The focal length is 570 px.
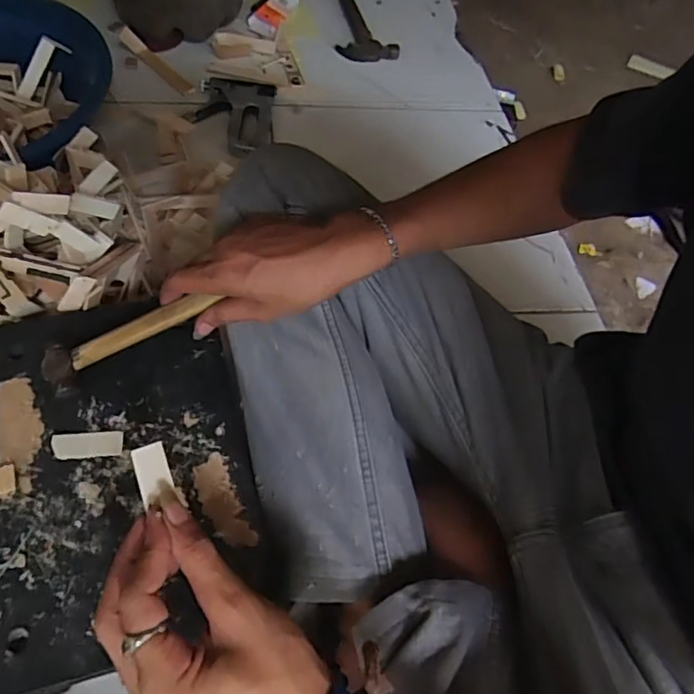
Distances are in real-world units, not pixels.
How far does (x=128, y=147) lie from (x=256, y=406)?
0.514 m

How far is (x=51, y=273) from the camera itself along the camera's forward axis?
1.655 feet

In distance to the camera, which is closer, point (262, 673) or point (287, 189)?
point (262, 673)

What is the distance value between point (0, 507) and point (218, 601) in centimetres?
21.4

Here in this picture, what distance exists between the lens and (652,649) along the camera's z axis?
1.314 feet

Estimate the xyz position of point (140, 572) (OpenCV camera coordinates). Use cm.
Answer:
(-10.6, 11.3, 29.1)

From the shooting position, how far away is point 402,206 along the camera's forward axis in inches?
17.10

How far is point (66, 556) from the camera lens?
0.397 meters

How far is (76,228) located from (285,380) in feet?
0.816

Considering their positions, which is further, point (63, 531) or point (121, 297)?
point (121, 297)

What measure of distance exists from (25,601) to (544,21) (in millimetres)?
1494

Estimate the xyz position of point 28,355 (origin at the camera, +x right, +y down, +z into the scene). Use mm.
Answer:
(-269, 7, 454)

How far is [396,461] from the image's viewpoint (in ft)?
1.572

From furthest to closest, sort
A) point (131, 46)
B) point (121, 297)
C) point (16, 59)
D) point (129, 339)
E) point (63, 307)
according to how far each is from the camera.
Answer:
point (131, 46) → point (16, 59) → point (121, 297) → point (63, 307) → point (129, 339)

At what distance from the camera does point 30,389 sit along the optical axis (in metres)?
0.444

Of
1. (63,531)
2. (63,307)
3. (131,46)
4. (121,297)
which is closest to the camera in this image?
(63,531)

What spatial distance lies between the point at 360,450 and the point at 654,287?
0.668 m

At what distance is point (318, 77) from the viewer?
897mm

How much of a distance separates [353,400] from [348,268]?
0.117 m

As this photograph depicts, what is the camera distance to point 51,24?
0.657 metres

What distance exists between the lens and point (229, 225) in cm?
47.6

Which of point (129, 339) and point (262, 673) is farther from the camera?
point (129, 339)

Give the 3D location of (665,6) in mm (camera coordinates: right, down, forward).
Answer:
(830, -900, 1498)
